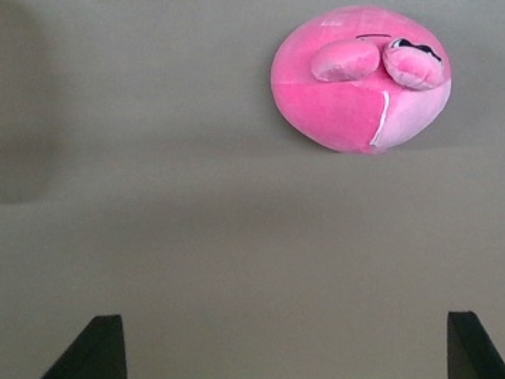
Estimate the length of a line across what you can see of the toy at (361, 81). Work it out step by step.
Real span ≈ 14.6 cm
Opposite edges: (361, 7), (361, 152)
Apparent span = 152 - 7 = 145 px
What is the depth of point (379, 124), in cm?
52.2
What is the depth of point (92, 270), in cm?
70.0
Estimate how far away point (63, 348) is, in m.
0.718
